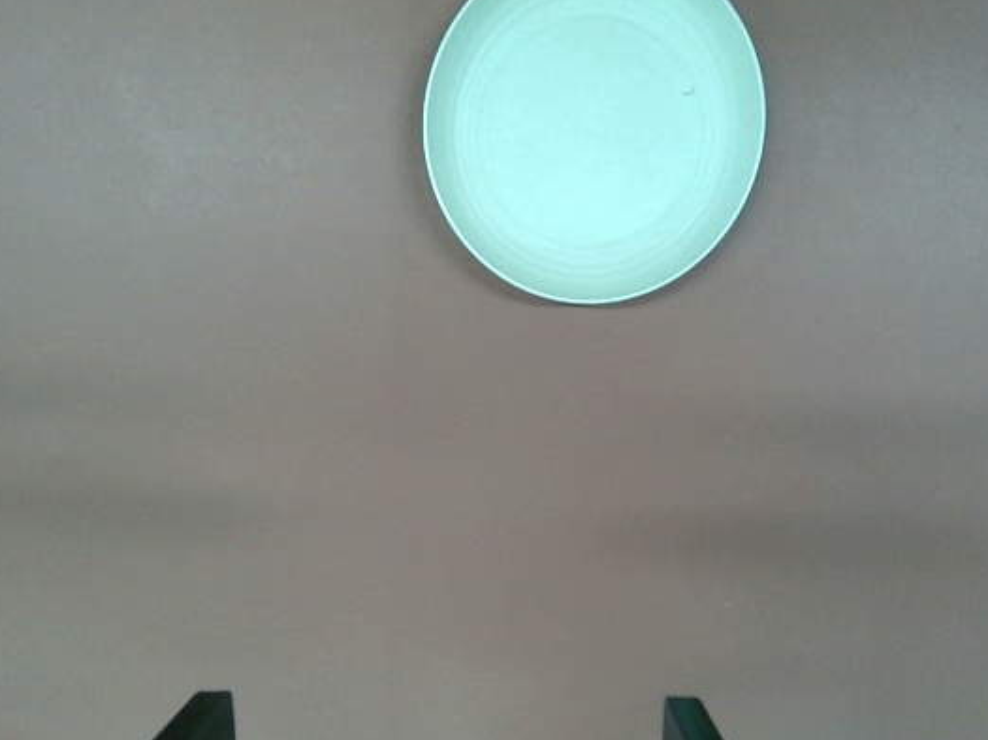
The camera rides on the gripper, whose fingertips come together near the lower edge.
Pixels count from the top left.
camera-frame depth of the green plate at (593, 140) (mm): 499
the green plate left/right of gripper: right
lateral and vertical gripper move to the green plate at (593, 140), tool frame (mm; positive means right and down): 76, -230
